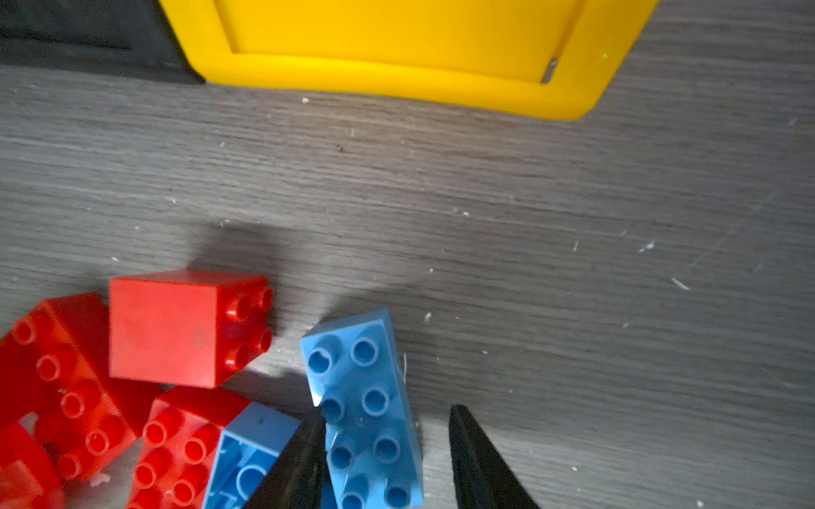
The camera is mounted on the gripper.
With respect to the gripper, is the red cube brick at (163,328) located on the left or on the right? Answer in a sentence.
In the photo, the red cube brick at (163,328) is found to the left of the gripper.
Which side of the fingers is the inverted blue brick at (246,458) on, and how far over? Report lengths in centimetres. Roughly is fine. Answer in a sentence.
To line the gripper up with the inverted blue brick at (246,458), it needs to move 6 centimetres to the left.
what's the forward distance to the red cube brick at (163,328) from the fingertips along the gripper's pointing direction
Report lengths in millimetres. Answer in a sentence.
The axial distance from the jaws to the red cube brick at (163,328) is 10 millimetres.
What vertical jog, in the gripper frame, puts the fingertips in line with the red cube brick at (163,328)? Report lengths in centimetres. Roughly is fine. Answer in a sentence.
The TCP, moving up or down in the gripper's own frame to center on the red cube brick at (163,328), needs to go 3 centimetres up.
